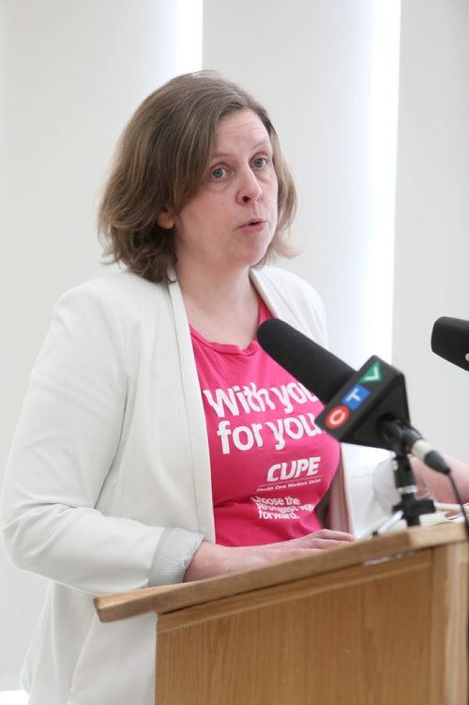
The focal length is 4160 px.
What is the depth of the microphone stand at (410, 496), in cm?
440.1
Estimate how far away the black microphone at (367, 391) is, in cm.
440.6
